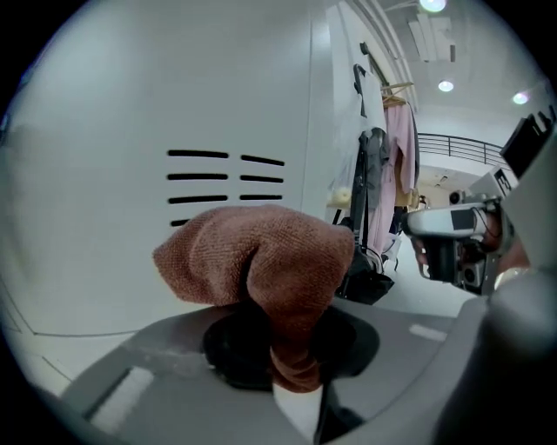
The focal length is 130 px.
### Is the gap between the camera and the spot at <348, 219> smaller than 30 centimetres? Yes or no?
No

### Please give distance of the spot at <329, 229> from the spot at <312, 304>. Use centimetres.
4 centimetres

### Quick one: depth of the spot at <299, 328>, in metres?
0.06 metres

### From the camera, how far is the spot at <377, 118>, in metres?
0.47 metres

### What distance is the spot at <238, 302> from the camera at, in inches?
3 inches

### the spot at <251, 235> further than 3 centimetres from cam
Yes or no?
Yes

